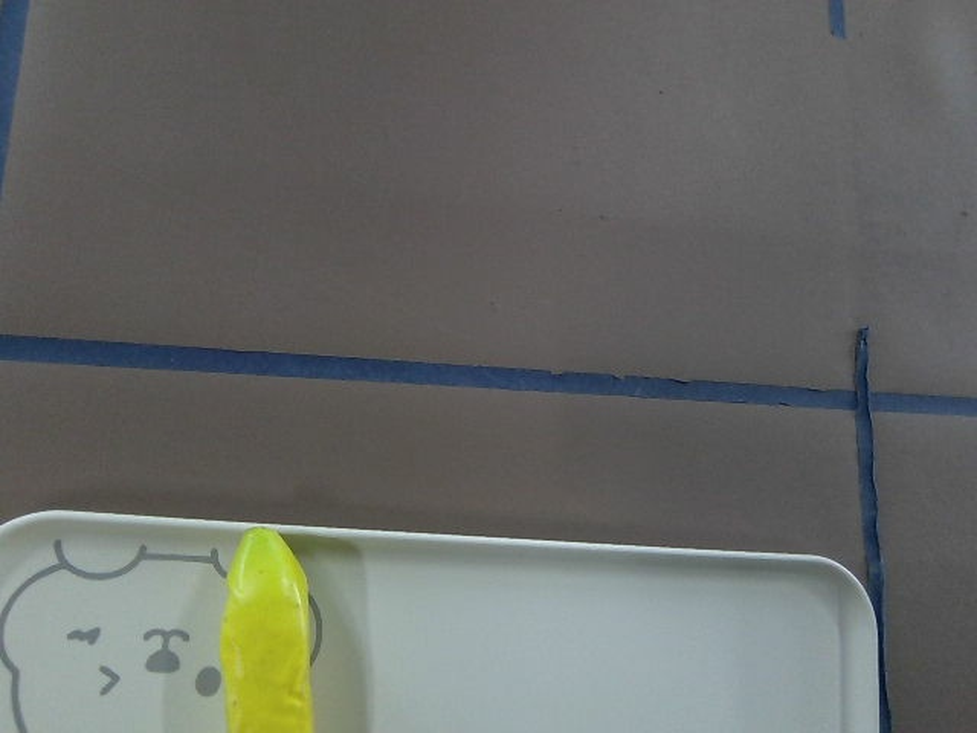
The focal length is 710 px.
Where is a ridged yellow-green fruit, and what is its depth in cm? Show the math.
Position in the image: (266, 611)
Edges: (222, 632), (309, 629)
Size in the image = √((309 - 222)² + (632 - 629)²) = 87 px
Physical size ≈ 3.0 cm
Distance from the camera = focal length · physical size / size in the image = 710 · 3.0 / 87 = 24.5 cm
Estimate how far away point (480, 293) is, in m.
0.323
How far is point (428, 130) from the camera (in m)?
0.329
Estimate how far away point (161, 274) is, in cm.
29.1
